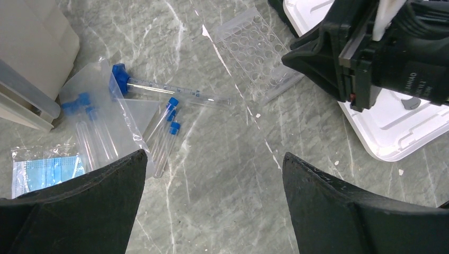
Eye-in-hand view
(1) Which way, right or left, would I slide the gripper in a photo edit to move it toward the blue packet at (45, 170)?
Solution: Left.
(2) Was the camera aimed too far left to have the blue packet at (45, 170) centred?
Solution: No.
